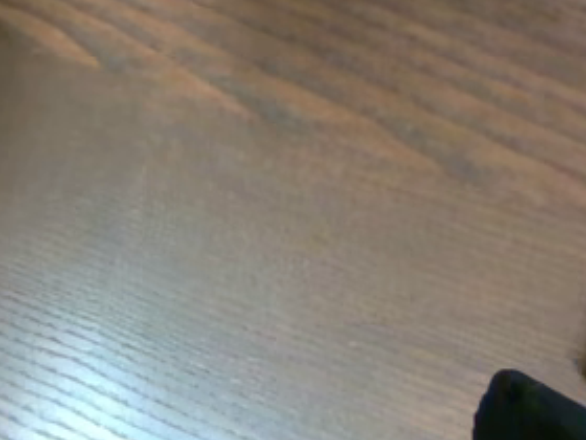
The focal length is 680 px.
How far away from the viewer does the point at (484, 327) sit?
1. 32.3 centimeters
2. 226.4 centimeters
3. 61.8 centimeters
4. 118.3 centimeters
1
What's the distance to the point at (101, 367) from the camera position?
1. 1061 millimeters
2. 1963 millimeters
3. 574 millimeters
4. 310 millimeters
4
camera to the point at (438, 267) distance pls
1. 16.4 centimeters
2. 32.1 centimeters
2
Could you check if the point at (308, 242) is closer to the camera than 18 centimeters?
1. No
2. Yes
1
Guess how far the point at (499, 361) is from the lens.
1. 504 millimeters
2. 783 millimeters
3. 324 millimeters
3
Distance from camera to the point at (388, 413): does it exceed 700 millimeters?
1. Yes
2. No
2
